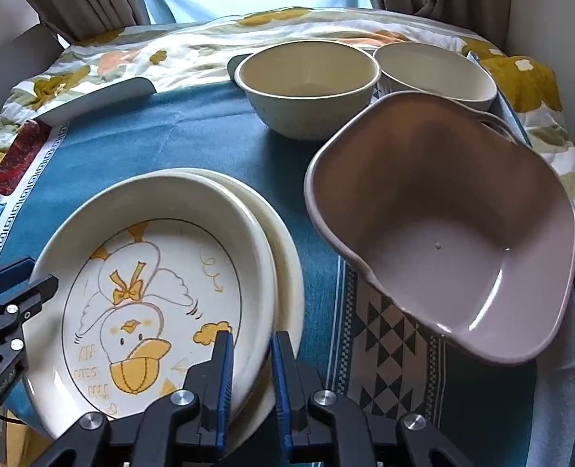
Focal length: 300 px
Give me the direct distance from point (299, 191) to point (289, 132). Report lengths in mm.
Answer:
49 millimeters.
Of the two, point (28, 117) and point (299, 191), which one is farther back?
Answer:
Point (28, 117).
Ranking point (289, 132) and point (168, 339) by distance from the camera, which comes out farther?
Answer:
Point (289, 132).
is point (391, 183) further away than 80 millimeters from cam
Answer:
Yes.
